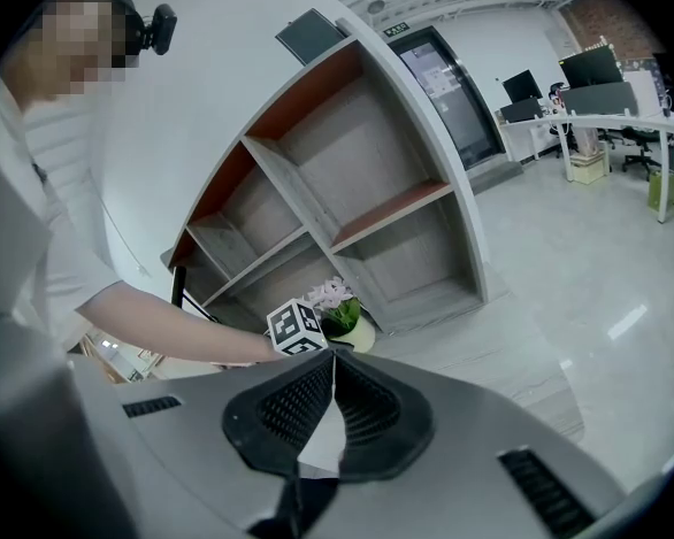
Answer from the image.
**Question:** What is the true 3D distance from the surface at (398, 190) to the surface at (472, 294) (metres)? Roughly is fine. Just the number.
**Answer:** 0.31

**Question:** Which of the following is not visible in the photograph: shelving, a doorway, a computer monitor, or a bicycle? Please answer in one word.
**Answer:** Bicycle

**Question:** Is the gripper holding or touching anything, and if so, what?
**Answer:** The gripper does not appear to be holding anything clearly identifiable.

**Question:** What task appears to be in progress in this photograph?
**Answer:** Possibly handling a potted plant.

